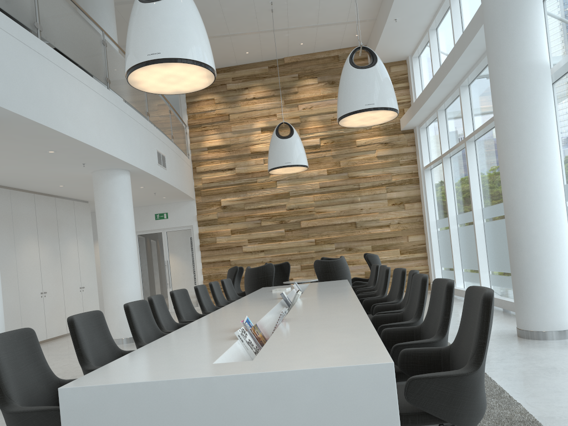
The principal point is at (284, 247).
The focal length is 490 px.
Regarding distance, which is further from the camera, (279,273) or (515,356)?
(279,273)

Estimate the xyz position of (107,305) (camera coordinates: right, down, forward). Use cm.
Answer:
(-311, 103, 870)

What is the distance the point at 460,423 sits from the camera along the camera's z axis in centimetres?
230

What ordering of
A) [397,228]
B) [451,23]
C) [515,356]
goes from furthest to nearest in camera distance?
[397,228] > [451,23] > [515,356]

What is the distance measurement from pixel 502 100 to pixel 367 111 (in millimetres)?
1694

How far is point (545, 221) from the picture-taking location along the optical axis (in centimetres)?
557

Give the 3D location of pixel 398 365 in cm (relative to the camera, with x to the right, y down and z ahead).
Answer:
(67, 69, 286)

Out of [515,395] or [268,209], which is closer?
[515,395]

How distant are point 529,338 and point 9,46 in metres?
6.72

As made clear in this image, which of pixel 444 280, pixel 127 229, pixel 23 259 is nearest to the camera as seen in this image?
pixel 444 280

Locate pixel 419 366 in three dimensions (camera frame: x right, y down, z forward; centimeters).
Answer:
(77, 68, 280)

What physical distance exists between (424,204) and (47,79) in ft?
31.0

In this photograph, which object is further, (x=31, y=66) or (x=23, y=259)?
(x=23, y=259)

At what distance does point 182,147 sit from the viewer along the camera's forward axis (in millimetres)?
12991

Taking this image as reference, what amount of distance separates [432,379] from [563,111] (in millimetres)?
5347

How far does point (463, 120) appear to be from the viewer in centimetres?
958

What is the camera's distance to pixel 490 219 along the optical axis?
30.1 feet

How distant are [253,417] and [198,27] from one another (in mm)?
3854

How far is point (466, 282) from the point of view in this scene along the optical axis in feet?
35.8

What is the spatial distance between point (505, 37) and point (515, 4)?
0.37 m

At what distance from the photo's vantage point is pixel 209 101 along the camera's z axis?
1383cm

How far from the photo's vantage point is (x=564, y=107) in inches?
240

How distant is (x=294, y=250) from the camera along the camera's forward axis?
1346 cm
